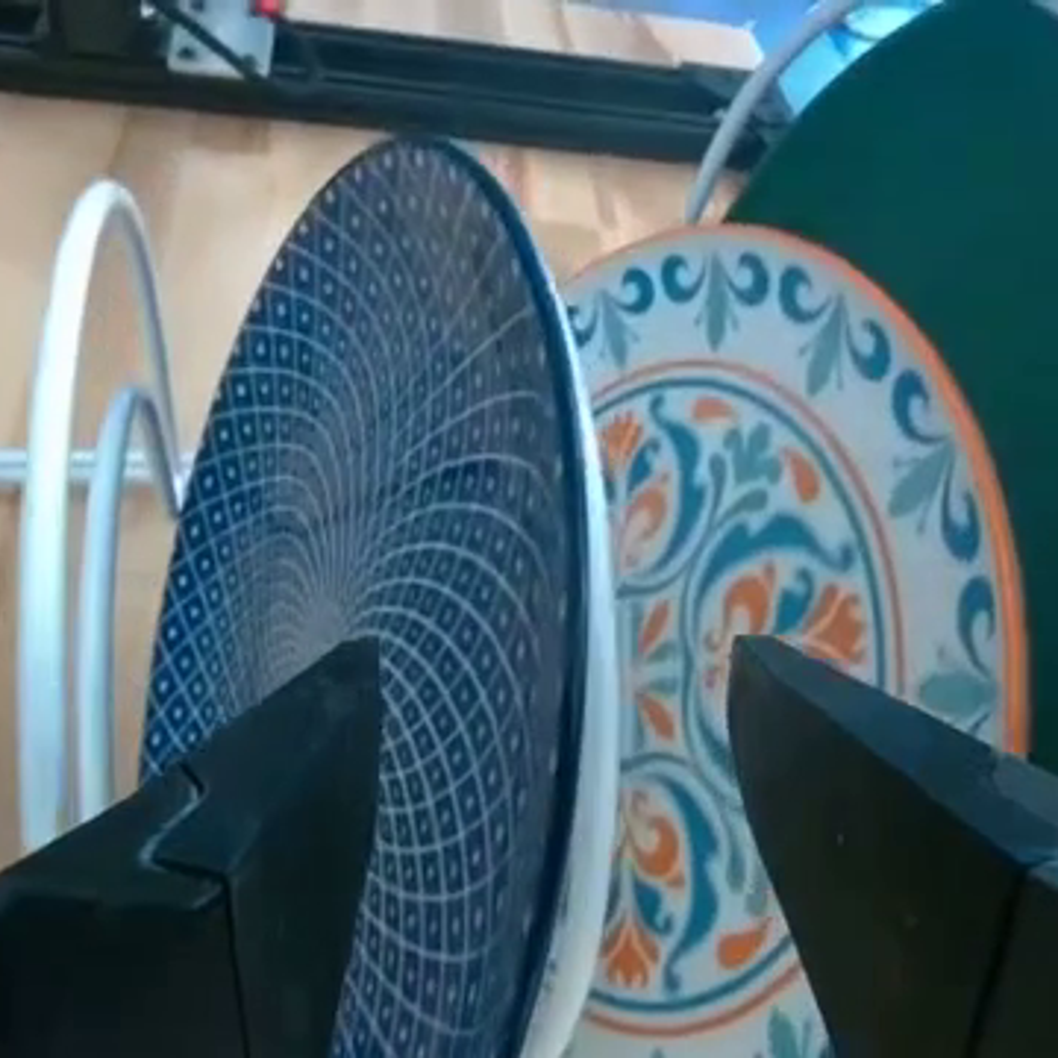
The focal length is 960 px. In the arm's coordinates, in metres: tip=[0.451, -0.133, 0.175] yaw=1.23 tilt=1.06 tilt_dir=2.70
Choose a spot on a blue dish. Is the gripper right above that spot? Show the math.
Blue dish: pixel (389, 268)
Going straight down, the gripper lands at: (409, 1039)
Gap right in the image ≈ -0.027 m
Gap up in the image ≈ 0.085 m
Image right, in the arm's axes = (cos(yaw), sin(yaw)) = (cos(1.23), sin(1.23)) = (0.334, 0.942)
Image up, in the arm's axes = (-sin(yaw), cos(yaw)) = (-0.942, 0.334)
Move = gap right · image right + gap up · image up = -0.027 · (0.334, 0.942) + 0.085 · (-0.942, 0.334) = (-0.089, 0.003) m
New position = tip + move = (0.451, -0.133) + (-0.089, 0.003) = (0.362, -0.130) m
Length of the move = √((-0.089)² + 0.003²) = 0.089 m
Lined up (within 0.02 m)? 0.089 ≥ 0.02, so no
